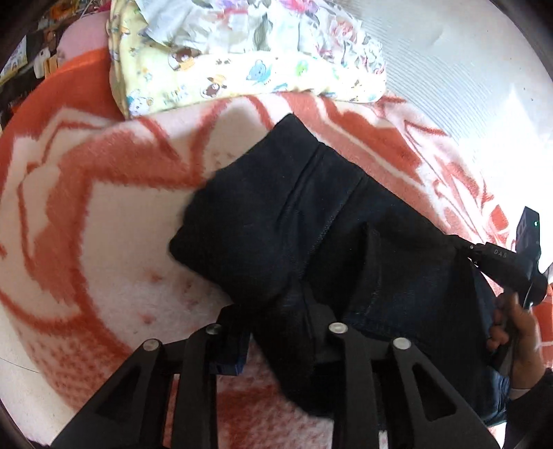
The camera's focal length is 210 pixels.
Does the gap between the lens and the dark pants seen at [311, 214] exceed 4 in? (yes/no)
Yes.
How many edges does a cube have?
A cube has twelve edges.
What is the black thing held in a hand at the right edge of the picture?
a hand-held gripper
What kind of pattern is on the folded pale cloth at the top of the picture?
small colourful printed figures and flowers
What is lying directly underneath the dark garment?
a fluffy blanket
